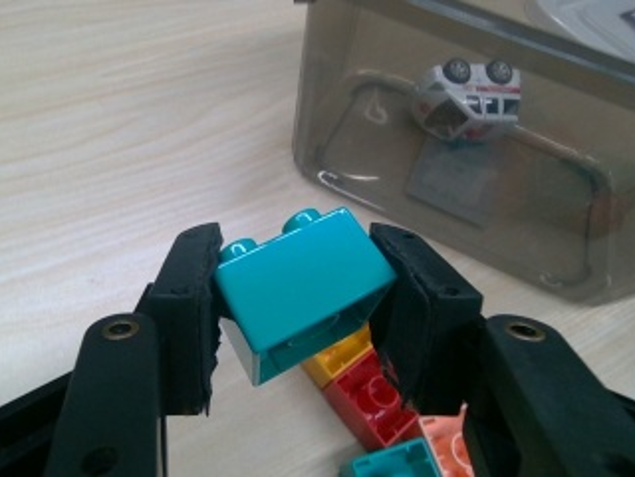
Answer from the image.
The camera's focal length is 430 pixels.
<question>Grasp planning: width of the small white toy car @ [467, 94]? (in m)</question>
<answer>0.06</answer>
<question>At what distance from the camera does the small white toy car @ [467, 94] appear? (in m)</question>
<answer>0.26</answer>
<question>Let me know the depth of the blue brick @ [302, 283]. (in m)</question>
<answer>0.09</answer>
